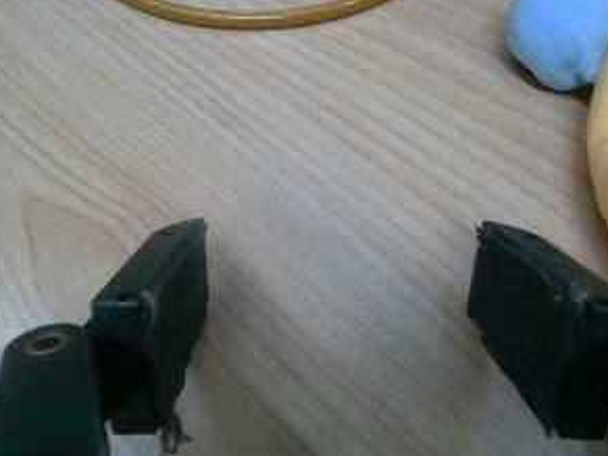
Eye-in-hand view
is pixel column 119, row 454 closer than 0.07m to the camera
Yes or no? No
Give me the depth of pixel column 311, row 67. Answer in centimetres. ~15cm
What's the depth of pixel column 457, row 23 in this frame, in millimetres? ~160mm
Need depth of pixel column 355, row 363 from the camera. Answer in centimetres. ~10cm
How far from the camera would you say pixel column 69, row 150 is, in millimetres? ~130mm
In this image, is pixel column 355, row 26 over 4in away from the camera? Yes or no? Yes
